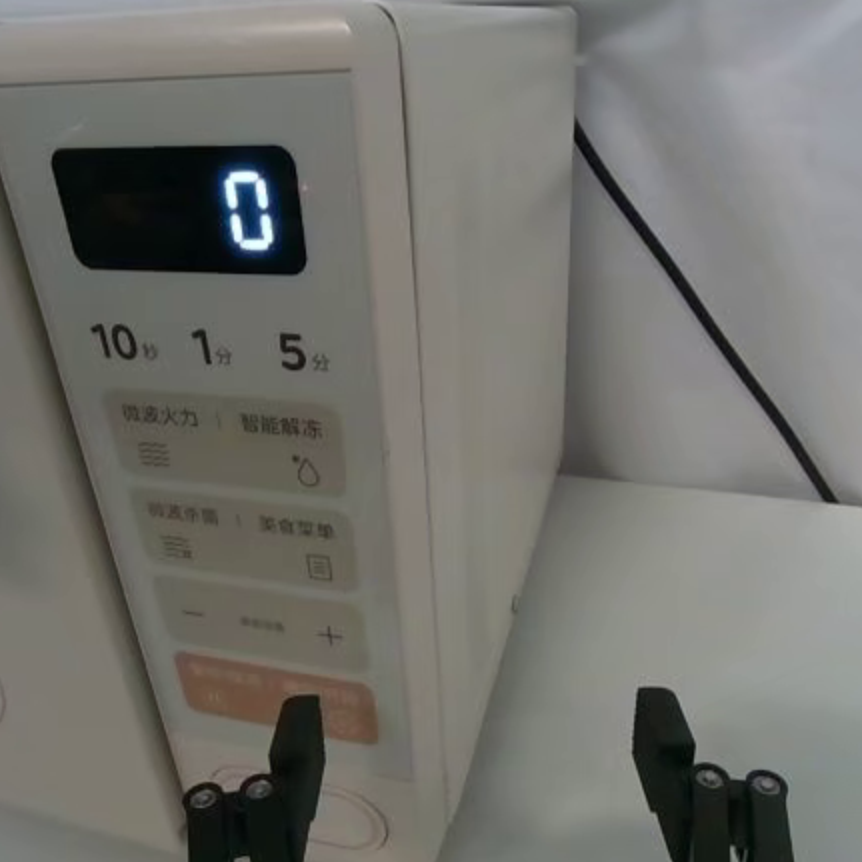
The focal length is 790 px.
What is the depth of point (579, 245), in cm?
42.2
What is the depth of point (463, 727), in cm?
25.5
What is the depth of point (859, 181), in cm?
36.0
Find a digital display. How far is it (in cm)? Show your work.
Position in the image: (147, 209)
Endpoints: (179, 149), (179, 271)
Apparent size = 271 − 149 = 122 px
Actual size ≈ 2.4 cm
Distance = focal length × actual size ÷ apparent size = 790 × 2.4 ÷ 122 = 15.5 cm
